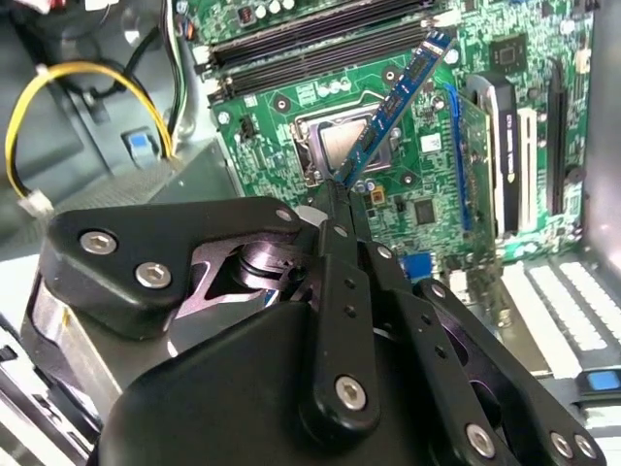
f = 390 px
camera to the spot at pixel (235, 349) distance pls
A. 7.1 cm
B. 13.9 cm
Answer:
A
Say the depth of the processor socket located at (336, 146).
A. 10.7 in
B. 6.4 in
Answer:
A
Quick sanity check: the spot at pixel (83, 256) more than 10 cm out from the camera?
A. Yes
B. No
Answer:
B
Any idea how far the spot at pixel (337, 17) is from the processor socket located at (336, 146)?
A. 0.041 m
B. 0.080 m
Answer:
B
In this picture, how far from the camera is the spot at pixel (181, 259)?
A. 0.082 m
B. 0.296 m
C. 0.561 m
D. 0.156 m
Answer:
A
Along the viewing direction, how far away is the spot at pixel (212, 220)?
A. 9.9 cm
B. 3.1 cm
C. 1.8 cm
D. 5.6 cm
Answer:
A
